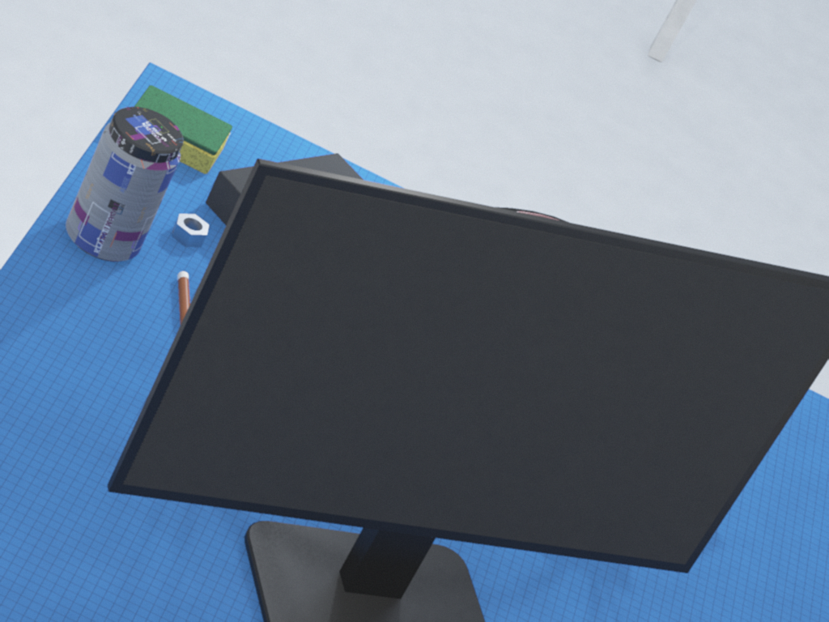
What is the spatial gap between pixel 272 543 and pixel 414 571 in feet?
0.421

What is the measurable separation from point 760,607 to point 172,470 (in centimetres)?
69.1

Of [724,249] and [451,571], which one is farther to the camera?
[724,249]

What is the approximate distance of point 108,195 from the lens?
2373mm

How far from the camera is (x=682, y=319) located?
2032 mm

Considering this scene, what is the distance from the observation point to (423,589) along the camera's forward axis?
222.0cm

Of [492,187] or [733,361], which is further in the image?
[492,187]

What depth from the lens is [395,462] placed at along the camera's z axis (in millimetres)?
2066

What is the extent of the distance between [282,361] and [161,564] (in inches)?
10.34

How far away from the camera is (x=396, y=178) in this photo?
14.088 feet

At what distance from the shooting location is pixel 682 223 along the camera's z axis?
457.9 centimetres

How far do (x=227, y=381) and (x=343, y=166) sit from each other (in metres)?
0.722

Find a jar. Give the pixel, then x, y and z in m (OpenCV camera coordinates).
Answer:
[125, 184], at (-0.276, -0.121, 2.362)

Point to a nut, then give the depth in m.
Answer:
(190,230), 2.491 m

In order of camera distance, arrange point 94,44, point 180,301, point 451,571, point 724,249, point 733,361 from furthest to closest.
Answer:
1. point 724,249
2. point 94,44
3. point 180,301
4. point 451,571
5. point 733,361

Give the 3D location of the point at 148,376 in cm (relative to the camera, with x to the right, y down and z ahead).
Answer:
(-24.8, 6.1, 231.1)

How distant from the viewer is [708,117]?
4.955 m

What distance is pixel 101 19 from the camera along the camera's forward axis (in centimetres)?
430.5

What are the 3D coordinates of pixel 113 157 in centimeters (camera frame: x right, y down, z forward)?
(-28.6, -14.6, 235.4)
